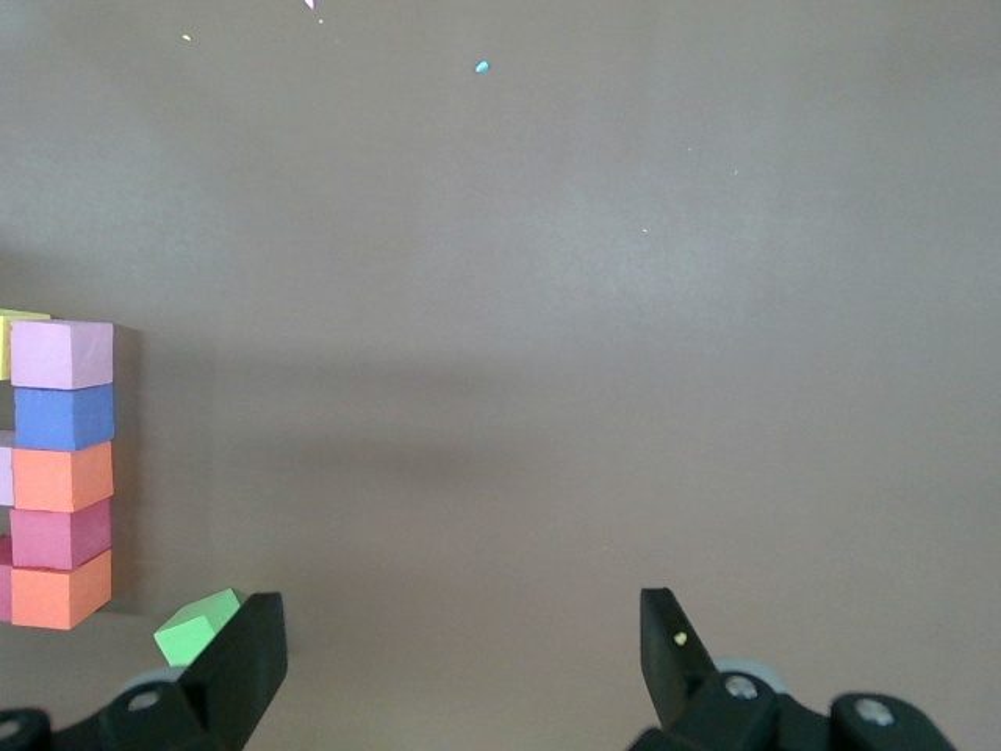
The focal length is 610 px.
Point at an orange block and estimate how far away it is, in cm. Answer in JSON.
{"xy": [53, 481], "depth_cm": 58.1}
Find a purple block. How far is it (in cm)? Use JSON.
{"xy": [64, 355], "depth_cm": 56.7}
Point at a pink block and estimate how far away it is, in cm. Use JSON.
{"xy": [60, 540], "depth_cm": 59.1}
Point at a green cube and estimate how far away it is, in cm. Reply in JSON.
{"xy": [190, 632], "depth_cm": 59.9}
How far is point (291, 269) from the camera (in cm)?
61.0
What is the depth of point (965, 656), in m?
0.632
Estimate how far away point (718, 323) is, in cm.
59.9
